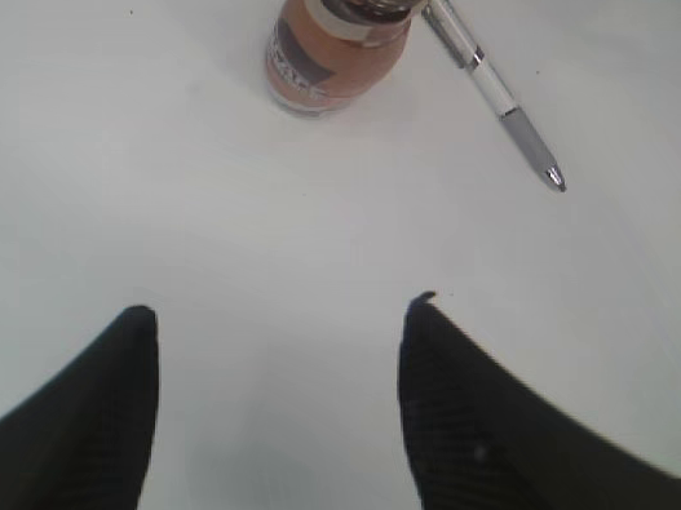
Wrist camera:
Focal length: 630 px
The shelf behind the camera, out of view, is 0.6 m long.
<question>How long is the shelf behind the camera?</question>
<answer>0.6 m</answer>
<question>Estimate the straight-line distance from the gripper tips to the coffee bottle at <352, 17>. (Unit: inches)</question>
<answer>about 5.8 inches</answer>
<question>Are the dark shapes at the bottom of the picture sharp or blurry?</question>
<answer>They are blurry</answer>
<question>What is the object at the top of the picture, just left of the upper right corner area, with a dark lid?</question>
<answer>It is a small jar with brown contents and a dark label.</answer>
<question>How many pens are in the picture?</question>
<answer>One pen</answer>
